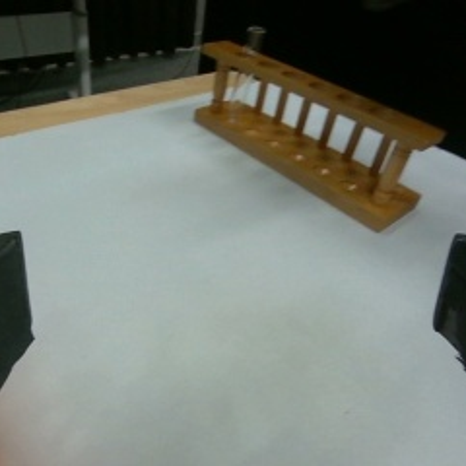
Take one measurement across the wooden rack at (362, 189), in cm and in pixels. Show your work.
True span ≈ 9.0 cm
Opposite edges: (287, 177), (328, 83)
Span in pixels = √((328 - 287)² + (177 - 83)²) = 103 px
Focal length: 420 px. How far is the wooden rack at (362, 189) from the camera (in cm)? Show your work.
Depth = focal length × true span / span in pixels = 420 × 9.0 / 103 = 36.7 cm
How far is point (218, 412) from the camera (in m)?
0.217
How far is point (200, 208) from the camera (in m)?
0.353
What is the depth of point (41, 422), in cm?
20.4
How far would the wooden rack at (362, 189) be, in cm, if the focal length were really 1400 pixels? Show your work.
Depth = focal length × true span / span in pixels = 1400 × 9.0 / 103 = 122.3 cm
